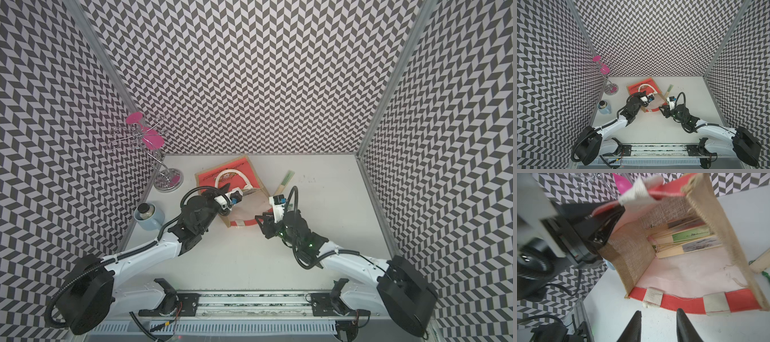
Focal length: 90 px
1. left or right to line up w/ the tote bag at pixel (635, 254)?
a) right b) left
b
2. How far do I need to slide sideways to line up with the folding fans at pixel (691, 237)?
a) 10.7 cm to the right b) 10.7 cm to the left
a
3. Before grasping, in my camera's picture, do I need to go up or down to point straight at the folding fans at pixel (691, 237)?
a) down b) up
b
